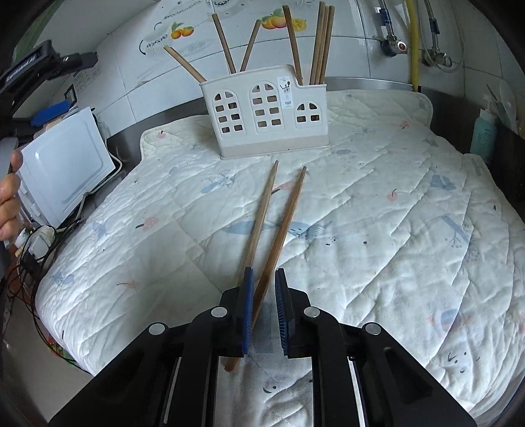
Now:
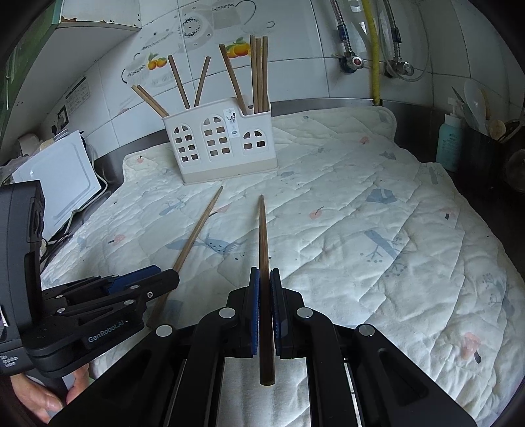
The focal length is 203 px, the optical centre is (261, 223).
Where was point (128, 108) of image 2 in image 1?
[146, 81]
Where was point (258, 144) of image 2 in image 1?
[312, 117]
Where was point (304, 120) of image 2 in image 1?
[348, 98]
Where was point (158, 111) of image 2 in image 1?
[195, 75]
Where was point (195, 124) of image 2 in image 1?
[242, 91]
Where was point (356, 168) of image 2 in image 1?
[408, 151]
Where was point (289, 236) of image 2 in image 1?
[376, 218]
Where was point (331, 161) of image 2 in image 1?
[382, 142]
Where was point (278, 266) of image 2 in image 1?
[375, 252]
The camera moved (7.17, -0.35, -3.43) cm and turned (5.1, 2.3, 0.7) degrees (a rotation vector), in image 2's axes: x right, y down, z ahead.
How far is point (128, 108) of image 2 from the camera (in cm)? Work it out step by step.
Match in image 1: (146, 81)
Lens distortion: too large to triangulate
Depth by eye: about 44.9 cm
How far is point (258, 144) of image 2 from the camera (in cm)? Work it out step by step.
Match in image 1: (312, 117)
Lens distortion: too large to triangulate
Depth by eye: about 32.9 cm
